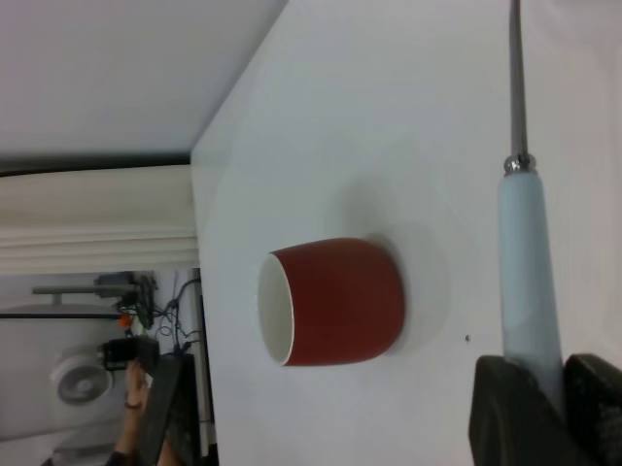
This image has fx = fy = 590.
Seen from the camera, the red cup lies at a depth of 38.7 centimeters.
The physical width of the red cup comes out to 10.6 centimeters.
